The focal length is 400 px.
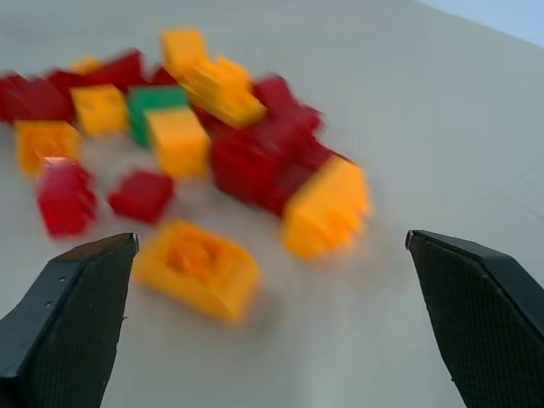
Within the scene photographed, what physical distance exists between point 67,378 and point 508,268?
0.079m

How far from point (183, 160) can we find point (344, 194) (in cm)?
9.8

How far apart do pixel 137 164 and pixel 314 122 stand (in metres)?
0.121

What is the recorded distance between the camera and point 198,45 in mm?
314

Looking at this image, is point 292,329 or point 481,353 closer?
point 481,353

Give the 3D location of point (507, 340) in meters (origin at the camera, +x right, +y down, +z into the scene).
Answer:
(0.039, 0.023, 0.066)

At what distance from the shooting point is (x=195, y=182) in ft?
0.849

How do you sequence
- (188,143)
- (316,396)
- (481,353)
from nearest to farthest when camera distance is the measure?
(481,353), (316,396), (188,143)

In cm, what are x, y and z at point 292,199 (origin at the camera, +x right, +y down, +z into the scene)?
(1.1, -0.2, 22.1)

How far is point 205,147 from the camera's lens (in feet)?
0.784

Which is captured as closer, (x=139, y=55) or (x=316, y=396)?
(x=316, y=396)

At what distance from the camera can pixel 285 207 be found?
0.225 metres

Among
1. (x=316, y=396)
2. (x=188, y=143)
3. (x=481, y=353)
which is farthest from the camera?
(x=188, y=143)

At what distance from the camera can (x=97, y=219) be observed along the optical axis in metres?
0.218

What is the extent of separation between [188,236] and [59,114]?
143mm

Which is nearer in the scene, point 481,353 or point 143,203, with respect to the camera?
point 481,353

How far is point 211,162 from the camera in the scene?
0.241m

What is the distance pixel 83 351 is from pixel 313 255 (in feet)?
0.520

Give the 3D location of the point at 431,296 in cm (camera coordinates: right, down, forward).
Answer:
(3.7, 2.2, 9.2)

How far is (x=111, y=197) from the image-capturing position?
0.214 metres

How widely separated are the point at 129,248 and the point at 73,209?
122mm

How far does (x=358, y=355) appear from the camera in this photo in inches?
7.34

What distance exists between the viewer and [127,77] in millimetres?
291
